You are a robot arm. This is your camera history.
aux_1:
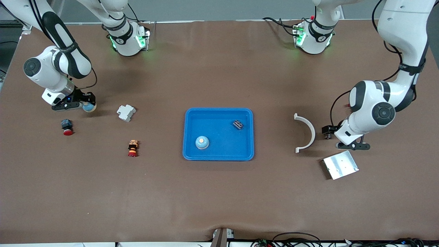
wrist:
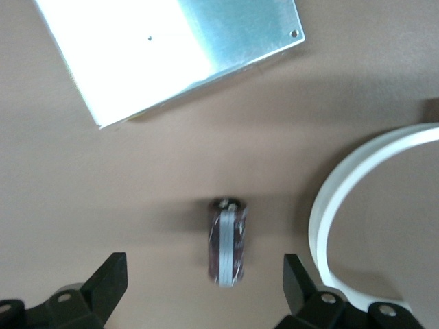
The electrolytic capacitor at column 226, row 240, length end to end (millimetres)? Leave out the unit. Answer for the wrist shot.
67
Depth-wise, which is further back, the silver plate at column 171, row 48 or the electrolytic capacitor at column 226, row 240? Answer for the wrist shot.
electrolytic capacitor
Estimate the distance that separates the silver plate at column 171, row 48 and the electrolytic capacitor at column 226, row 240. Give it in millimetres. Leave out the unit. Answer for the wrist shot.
130
